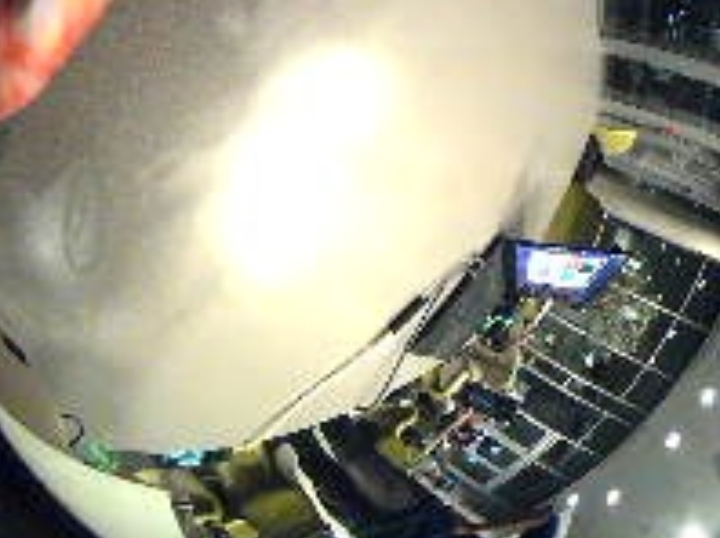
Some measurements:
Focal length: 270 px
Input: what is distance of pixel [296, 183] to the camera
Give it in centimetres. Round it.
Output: 16
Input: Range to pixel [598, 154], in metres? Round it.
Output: 1.35
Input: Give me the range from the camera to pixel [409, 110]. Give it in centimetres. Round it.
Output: 17
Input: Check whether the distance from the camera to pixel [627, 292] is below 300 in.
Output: Yes.
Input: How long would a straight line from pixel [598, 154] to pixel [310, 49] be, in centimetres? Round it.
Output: 215
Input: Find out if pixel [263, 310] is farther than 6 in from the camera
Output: Yes.
